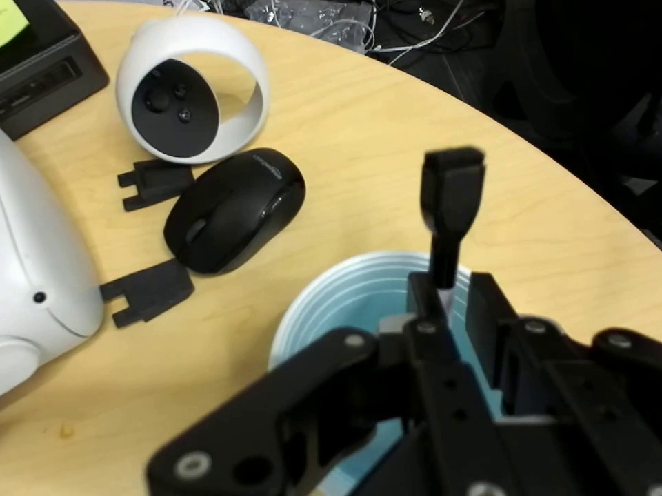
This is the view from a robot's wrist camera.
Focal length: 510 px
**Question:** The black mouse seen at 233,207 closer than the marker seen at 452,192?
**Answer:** No.

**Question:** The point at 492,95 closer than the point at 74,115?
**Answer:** No.

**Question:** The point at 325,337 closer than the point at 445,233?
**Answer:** Yes.

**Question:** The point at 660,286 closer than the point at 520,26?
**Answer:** Yes.

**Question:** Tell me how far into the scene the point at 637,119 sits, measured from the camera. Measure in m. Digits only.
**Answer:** 0.59

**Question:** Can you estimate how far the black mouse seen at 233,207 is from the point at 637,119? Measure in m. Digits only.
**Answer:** 0.53

